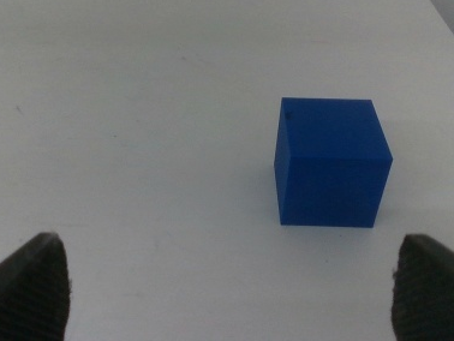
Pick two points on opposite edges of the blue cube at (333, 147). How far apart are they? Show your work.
True span: about 7.1 cm
Endpoints: (331, 226), (335, 99)
Apparent span = sqrt((335 - 331)^2 + (226 - 99)^2) = 127 px
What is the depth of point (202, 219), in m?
0.31
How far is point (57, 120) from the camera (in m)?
0.37
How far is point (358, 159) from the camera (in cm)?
27.1
